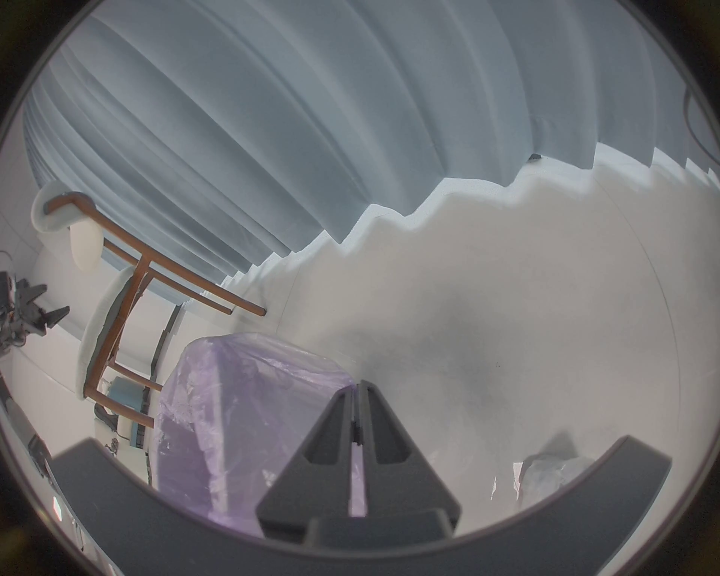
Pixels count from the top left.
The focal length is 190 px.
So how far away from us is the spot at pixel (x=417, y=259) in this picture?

0.346 m.

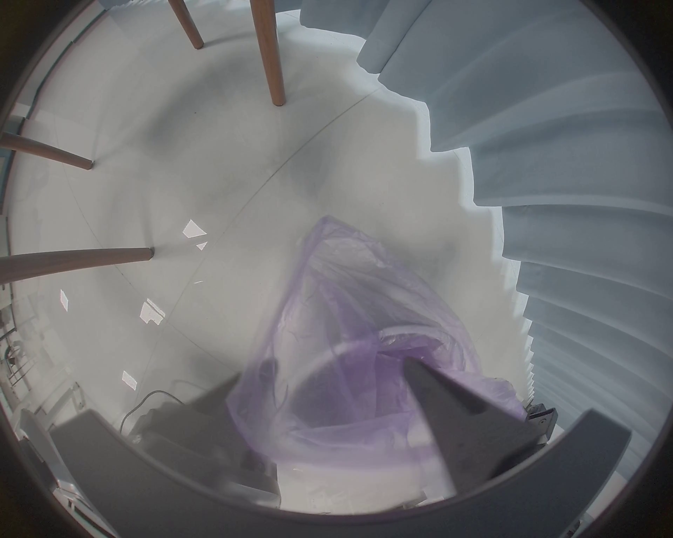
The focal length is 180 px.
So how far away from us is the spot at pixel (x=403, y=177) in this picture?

0.366 m.

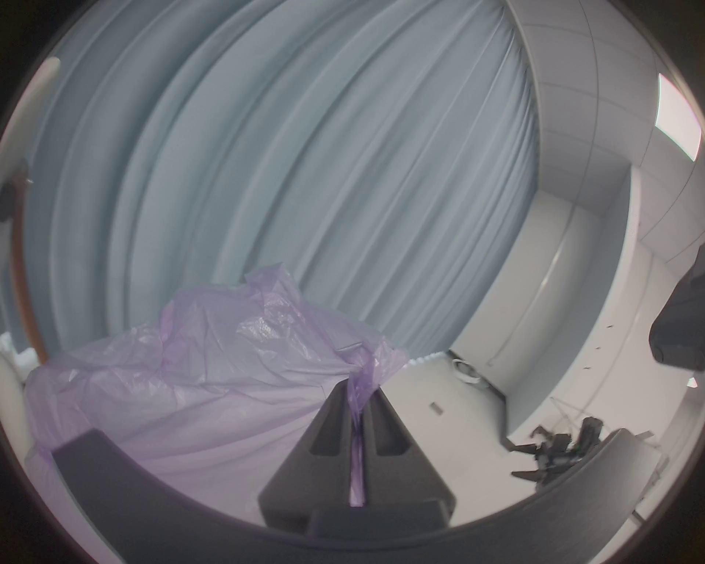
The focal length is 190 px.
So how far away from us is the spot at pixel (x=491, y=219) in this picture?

1.140 m.

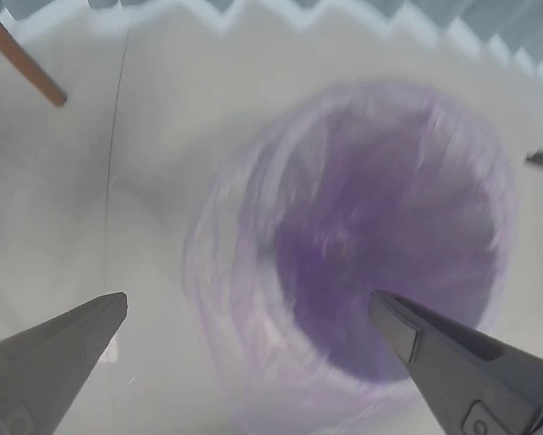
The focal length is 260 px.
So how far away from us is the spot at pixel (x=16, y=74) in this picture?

0.322 m.

